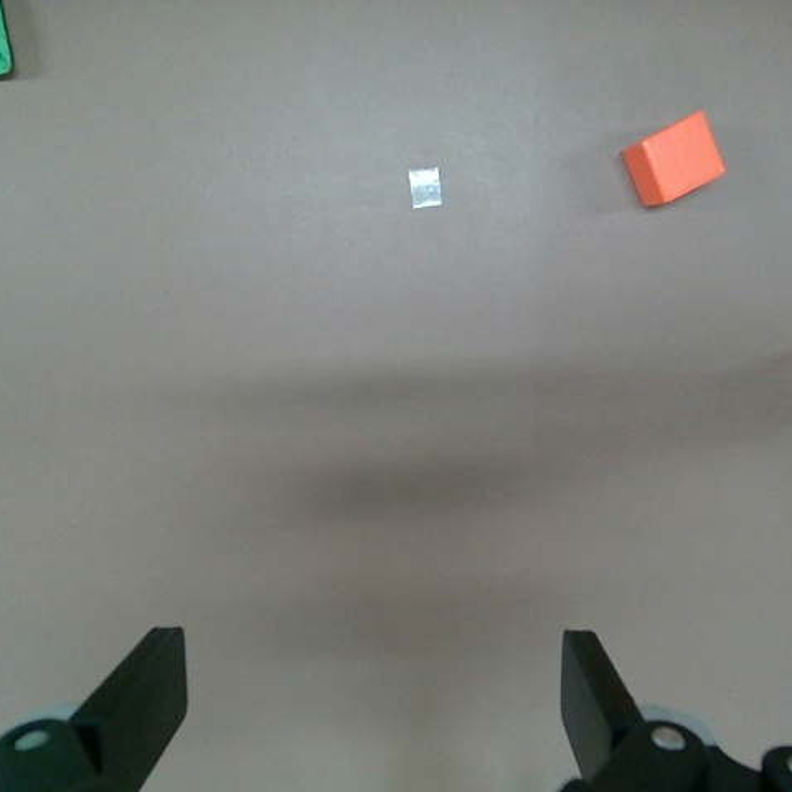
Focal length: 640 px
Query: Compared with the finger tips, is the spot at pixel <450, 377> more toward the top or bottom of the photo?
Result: The spot at pixel <450, 377> is nearer the top of the photo than the finger tips.
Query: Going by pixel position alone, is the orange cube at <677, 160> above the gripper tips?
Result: Yes.
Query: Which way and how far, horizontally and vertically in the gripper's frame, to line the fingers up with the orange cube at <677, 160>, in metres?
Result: To line the gripper up with the orange cube at <677, 160> in its own frame, it should move 0.202 m right and 0.213 m up.
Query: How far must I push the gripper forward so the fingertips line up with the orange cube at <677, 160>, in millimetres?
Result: I'd say 324 mm.
